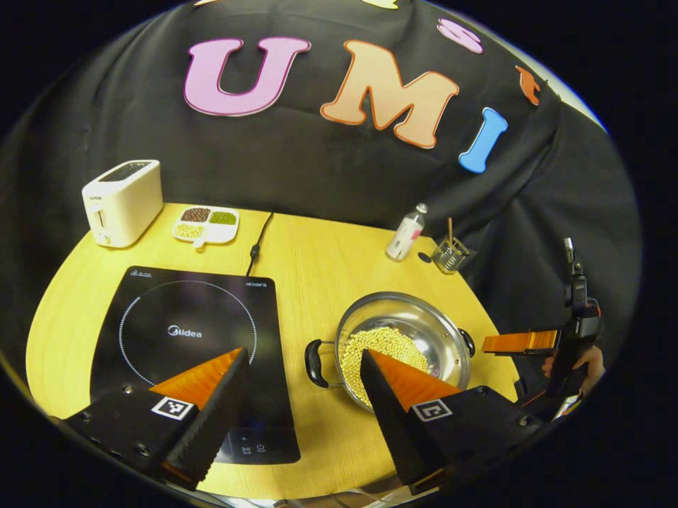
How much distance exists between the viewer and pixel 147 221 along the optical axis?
384 millimetres

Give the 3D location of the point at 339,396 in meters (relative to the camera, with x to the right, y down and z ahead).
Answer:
(0.009, 0.239, 0.274)

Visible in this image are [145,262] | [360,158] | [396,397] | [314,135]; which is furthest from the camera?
[360,158]

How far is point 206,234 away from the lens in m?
0.45

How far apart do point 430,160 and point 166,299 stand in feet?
2.38

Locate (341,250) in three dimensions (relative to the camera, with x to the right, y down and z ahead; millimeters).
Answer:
(7, -10, 596)

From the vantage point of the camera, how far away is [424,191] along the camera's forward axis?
0.66m

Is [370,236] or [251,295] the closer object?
[251,295]

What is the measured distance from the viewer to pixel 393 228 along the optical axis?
0.75 metres

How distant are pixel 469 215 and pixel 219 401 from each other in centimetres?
93.8

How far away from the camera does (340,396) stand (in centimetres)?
27.4

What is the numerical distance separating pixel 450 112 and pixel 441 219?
0.43 m

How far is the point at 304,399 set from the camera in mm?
254

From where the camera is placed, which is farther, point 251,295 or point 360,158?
point 360,158

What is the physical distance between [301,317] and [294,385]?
14.2cm

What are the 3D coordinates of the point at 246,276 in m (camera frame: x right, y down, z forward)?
(-0.154, 0.044, 0.354)

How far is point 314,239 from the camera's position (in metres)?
0.60

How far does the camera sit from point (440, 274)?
26.62 inches

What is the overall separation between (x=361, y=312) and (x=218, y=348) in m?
0.22

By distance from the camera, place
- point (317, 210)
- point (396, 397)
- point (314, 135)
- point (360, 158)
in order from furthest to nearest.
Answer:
point (317, 210)
point (360, 158)
point (314, 135)
point (396, 397)

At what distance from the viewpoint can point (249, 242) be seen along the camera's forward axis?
0.50 meters

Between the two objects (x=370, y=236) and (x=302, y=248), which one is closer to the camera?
(x=302, y=248)

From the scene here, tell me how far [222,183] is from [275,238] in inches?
8.94
